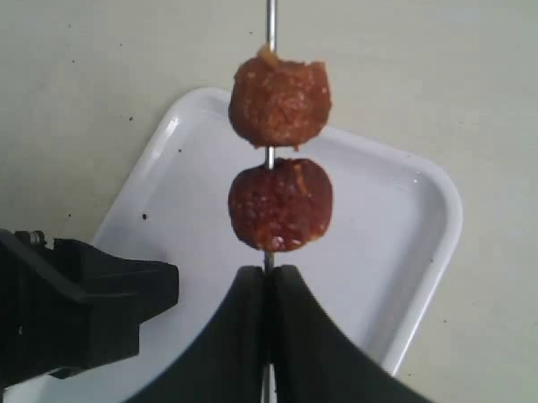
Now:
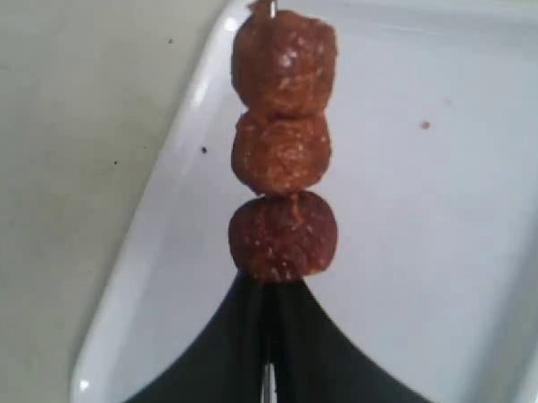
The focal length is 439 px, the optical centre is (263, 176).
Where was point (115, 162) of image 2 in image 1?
[69, 215]
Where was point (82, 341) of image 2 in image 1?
hidden
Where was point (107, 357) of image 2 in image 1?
[35, 387]
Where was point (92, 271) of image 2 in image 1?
hidden
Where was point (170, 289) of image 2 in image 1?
hidden
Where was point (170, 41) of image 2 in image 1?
[131, 118]
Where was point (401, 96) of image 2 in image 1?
hidden
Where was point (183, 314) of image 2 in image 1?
hidden
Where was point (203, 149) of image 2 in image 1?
[144, 215]
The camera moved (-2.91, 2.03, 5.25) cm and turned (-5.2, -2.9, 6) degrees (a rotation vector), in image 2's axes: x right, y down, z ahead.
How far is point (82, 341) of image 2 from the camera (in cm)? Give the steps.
Same point in image 1: hidden, so can't triangulate
Estimated depth ~ 25.7 cm
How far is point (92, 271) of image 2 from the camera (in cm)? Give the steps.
Same point in image 1: hidden, so can't triangulate
Estimated depth ~ 26.4 cm
